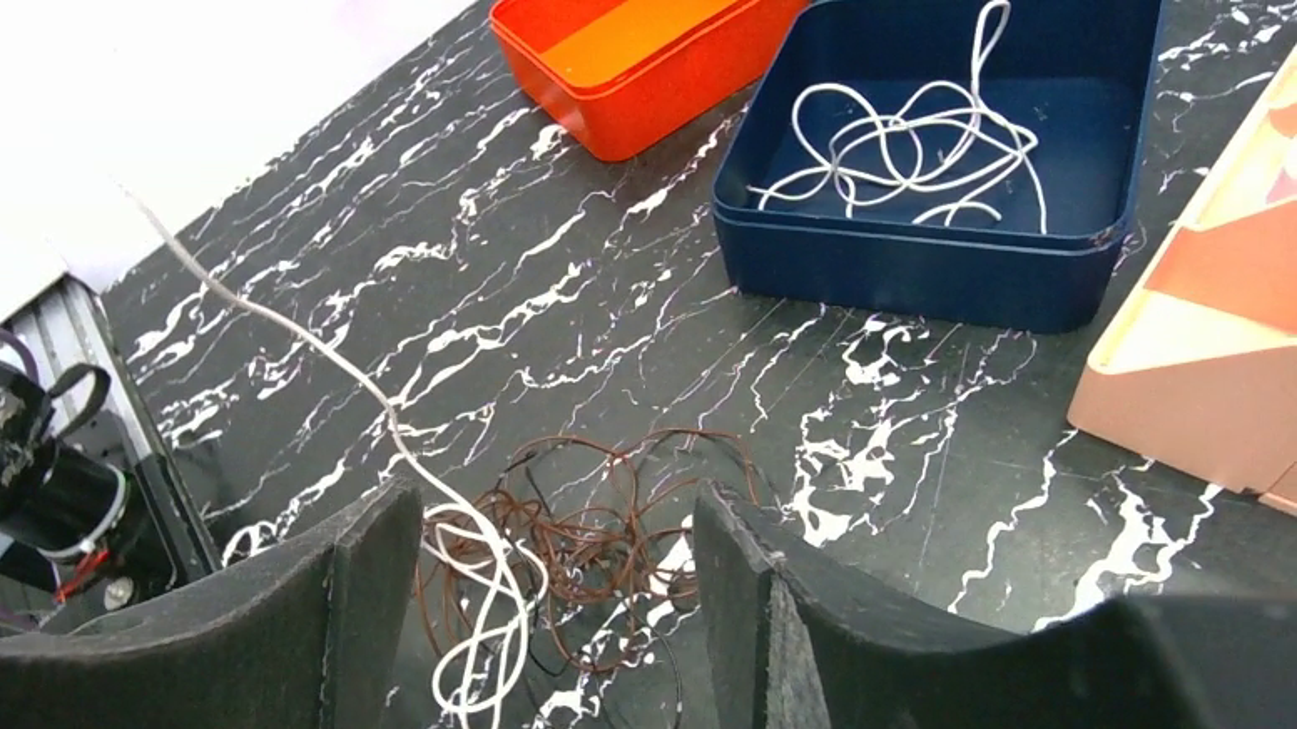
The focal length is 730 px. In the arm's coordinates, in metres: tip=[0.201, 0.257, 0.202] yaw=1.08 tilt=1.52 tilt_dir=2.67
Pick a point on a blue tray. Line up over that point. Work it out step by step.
Blue tray: pixel (916, 268)
Where the gripper would land: (723, 716)
Gap right in the picture ≈ 0.121 m
Gap up in the picture ≈ 0.176 m
Picture right, in the arm's axes = (cos(yaw), sin(yaw)) = (cos(1.08), sin(1.08)) = (0.471, 0.882)
Picture up, in the arm's axes = (-sin(yaw), cos(yaw)) = (-0.882, 0.471)
Move = gap right × picture right + gap up × picture up = 0.121 × (0.471, 0.882) + 0.176 × (-0.882, 0.471) = (-0.098, 0.190) m
New position = tip + move = (0.201, 0.257) + (-0.098, 0.190) = (0.103, 0.447) m
Distance to move = √((-0.098)² + 0.190²) = 0.214 m
Lined up already (within 0.02 m)? 0.214 ≥ 0.02, so no
